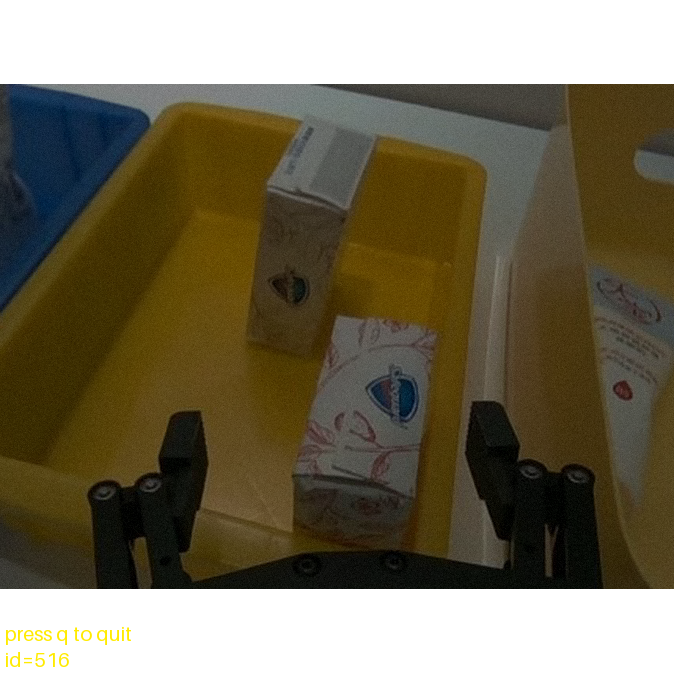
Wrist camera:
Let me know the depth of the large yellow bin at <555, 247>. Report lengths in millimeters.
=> 252 millimeters
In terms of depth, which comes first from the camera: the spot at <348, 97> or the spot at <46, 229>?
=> the spot at <46, 229>
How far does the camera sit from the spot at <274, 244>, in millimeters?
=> 252 millimeters
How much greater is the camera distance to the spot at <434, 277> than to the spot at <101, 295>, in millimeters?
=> 75 millimeters
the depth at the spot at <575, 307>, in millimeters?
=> 212 millimeters
